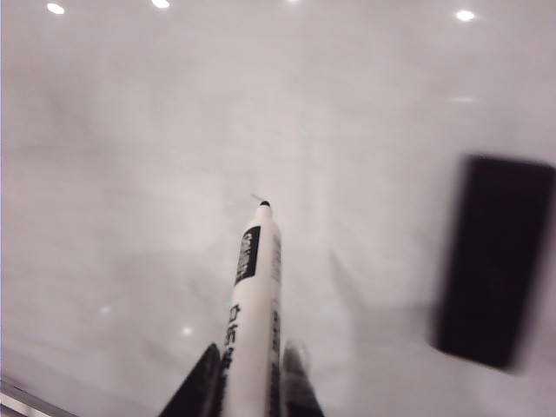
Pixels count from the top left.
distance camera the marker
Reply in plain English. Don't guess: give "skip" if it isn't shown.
Approximately 4.6 in.
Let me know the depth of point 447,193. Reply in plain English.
Point 447,193 sits about 10.0 in away.
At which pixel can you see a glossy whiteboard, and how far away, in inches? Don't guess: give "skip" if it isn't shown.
174,130, 12.9 in
